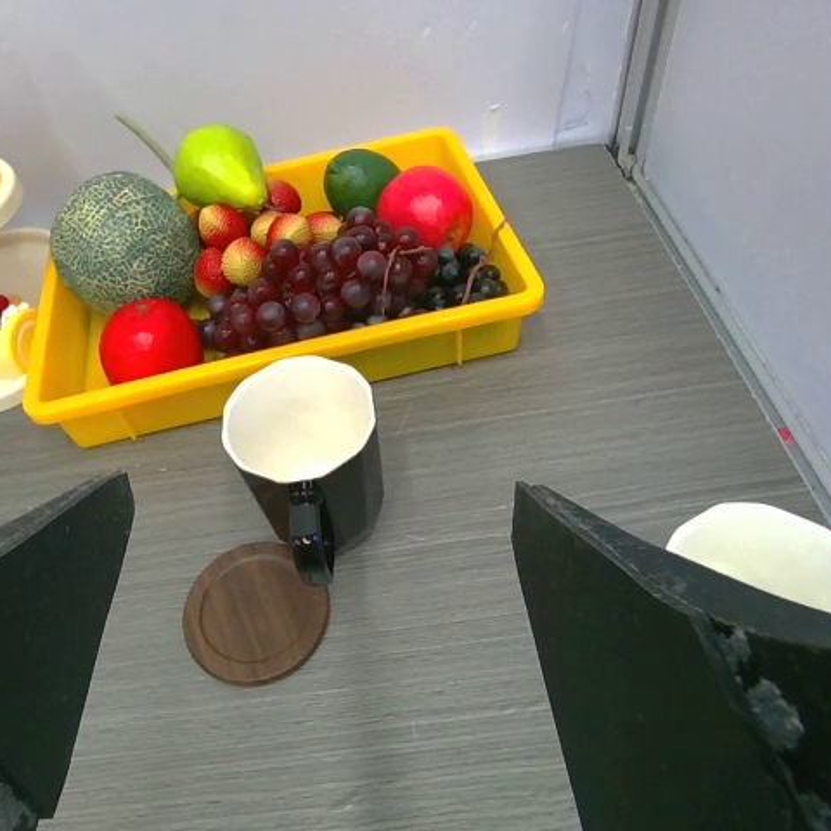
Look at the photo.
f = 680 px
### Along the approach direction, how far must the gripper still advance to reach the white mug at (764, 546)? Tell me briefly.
Close to 6.1 centimetres.

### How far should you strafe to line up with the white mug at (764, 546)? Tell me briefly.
19.0 centimetres to the right, approximately.

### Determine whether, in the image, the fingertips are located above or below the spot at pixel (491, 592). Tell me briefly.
In the image, the fingertips are above the spot at pixel (491, 592).

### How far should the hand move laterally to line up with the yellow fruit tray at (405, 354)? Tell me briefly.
Maybe 5.6 centimetres to the right.

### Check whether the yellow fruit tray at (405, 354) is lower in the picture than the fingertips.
No.

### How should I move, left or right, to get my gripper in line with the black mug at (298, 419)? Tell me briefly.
Left, judging by the image.

